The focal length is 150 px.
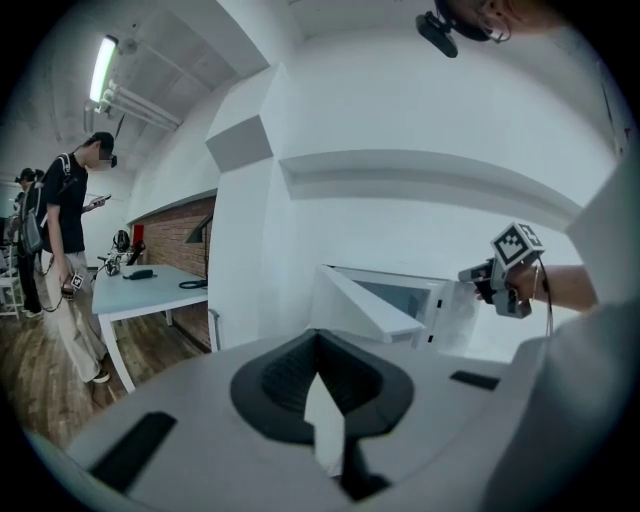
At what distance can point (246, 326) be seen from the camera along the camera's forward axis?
65.3 cm

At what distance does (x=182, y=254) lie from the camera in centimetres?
120.1

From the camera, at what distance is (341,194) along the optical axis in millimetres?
708

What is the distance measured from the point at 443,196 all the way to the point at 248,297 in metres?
1.02

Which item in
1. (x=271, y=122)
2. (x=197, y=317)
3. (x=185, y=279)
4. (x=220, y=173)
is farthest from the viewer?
(x=197, y=317)

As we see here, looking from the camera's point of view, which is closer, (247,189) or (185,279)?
(247,189)

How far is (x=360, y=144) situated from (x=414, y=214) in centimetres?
38.2

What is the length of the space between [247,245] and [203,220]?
524 millimetres

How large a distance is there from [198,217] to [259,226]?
0.96 meters

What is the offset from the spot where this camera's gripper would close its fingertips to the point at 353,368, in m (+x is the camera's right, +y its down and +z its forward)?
(0.010, 0.006, -0.042)

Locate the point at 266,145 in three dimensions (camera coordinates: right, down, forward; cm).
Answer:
(-24.4, -50.8, 57.9)

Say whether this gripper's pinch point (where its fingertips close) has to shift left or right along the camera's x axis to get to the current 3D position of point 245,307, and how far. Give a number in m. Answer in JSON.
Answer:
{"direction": "left", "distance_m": 0.360}

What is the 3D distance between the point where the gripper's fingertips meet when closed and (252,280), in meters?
0.61

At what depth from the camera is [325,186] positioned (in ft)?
2.41

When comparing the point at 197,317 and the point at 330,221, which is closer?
the point at 330,221

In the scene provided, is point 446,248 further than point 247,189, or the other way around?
point 247,189

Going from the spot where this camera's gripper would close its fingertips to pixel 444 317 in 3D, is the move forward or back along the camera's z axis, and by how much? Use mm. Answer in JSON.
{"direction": "forward", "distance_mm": 195}

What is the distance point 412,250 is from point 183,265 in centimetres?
186.0

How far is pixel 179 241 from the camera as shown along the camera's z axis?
4.020ft

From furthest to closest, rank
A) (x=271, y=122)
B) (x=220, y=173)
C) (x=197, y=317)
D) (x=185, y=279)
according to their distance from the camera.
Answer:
(x=197, y=317) > (x=185, y=279) > (x=220, y=173) > (x=271, y=122)

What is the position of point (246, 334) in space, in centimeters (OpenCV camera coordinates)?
(-36.2, 38.8, 65.4)

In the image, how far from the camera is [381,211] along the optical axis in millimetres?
650

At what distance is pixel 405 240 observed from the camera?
24.33 inches

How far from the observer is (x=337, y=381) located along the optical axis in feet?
0.26

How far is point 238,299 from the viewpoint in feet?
2.19

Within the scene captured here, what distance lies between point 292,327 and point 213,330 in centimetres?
48.2

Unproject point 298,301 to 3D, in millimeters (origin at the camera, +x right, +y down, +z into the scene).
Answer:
(-113, 241, 776)
